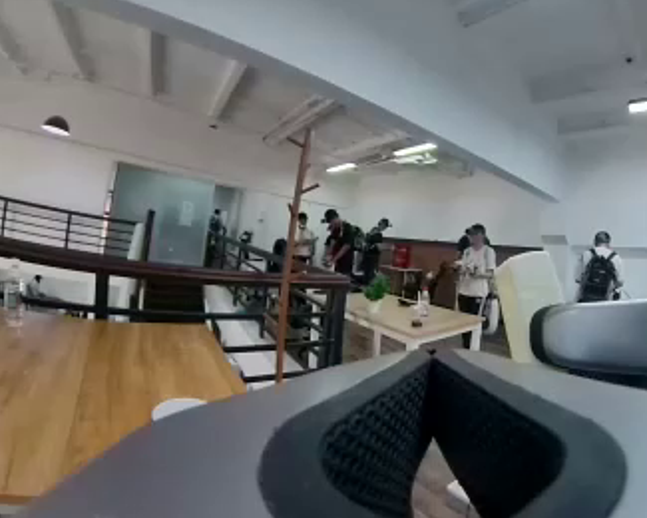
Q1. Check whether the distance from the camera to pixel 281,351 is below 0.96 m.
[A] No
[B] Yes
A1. A

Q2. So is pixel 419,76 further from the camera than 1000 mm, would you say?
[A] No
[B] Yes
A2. B

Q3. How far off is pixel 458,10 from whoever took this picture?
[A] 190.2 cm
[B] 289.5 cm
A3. A

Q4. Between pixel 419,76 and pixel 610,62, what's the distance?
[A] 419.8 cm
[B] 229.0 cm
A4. B

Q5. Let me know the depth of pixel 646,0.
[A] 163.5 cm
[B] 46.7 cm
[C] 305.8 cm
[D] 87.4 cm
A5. D

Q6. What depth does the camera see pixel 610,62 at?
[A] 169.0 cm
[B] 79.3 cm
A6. A

